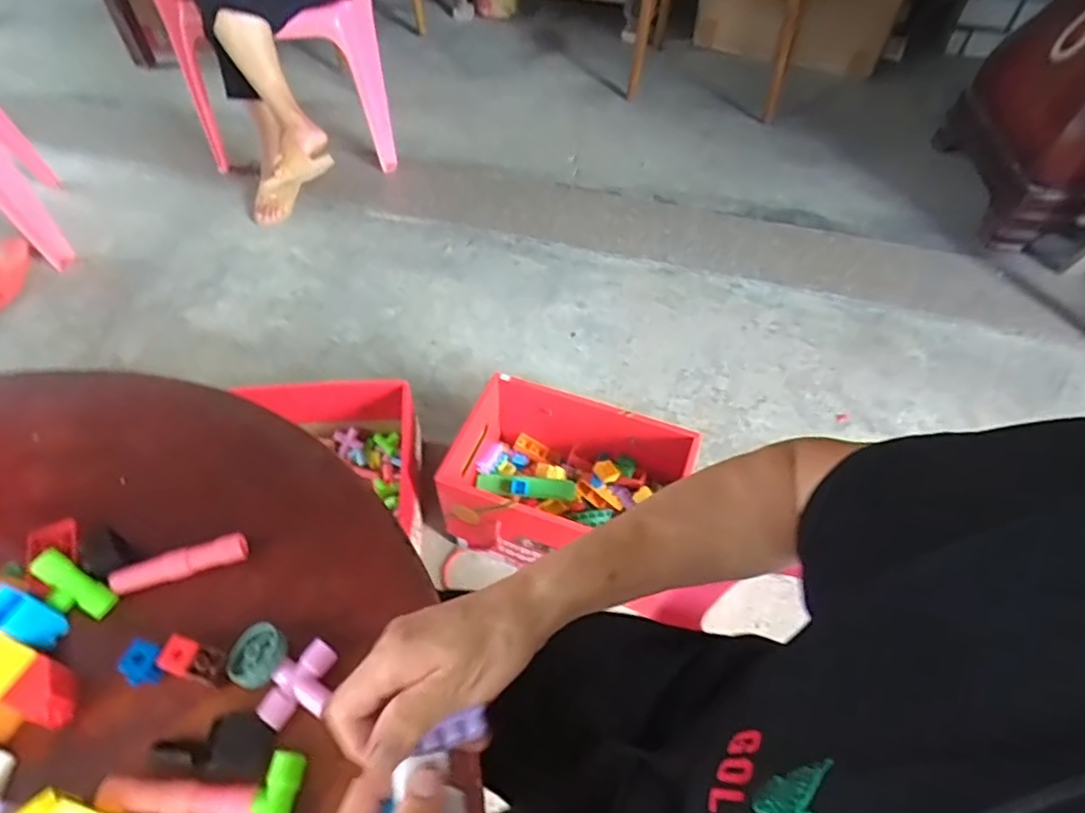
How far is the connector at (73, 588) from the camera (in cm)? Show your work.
Endpoints: (36, 556), (110, 611)
Physical size ≈ 6.6 cm
Size in the image = √((110 - 36)² + (611 - 556)²) = 92 px
Focal length ≈ 620 px
Depth = focal length · physical size / size in the image = 620 · 6.6 / 92 = 44.5 cm
